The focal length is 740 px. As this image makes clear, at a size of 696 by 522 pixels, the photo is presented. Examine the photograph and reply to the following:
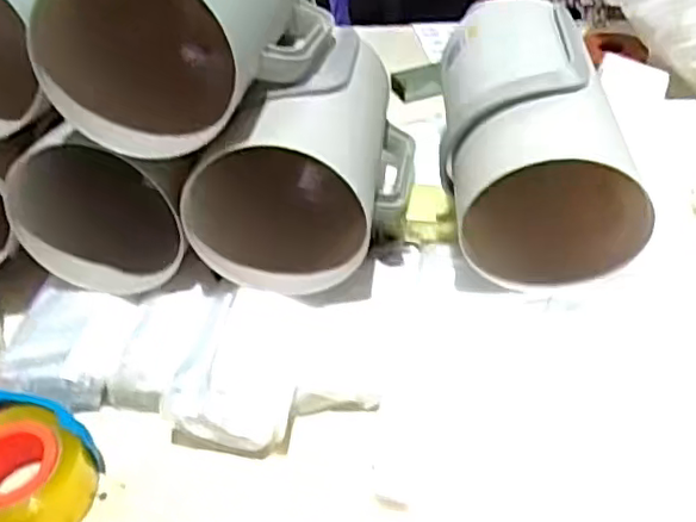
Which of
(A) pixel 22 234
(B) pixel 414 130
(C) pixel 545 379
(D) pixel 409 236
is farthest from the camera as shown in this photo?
(B) pixel 414 130

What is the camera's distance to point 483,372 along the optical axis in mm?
606

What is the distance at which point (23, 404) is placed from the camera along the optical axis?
633 mm

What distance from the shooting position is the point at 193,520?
568mm

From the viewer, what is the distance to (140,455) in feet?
2.017

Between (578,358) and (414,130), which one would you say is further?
(414,130)

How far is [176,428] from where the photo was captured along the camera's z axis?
24.40 inches

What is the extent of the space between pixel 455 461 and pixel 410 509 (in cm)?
4.9

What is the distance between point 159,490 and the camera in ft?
1.936

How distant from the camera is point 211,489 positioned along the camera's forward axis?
0.586 meters

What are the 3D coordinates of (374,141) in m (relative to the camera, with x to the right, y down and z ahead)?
(0.026, -0.116, 0.715)

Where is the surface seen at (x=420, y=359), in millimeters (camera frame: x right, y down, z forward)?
(61, 84, 626)

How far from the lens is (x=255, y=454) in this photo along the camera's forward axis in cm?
60.0

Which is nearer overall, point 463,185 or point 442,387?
point 442,387

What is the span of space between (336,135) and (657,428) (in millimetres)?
352

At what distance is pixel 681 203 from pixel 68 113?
1.860ft

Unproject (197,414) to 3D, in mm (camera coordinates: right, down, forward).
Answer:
(-119, 121, 583)

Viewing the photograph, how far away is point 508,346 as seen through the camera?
61.8cm

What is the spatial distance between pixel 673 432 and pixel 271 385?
1.030 ft

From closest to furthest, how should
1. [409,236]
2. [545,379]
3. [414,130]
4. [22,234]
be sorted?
1. [545,379]
2. [22,234]
3. [409,236]
4. [414,130]

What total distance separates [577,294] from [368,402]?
20.5 cm

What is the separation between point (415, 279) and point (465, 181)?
0.102 metres
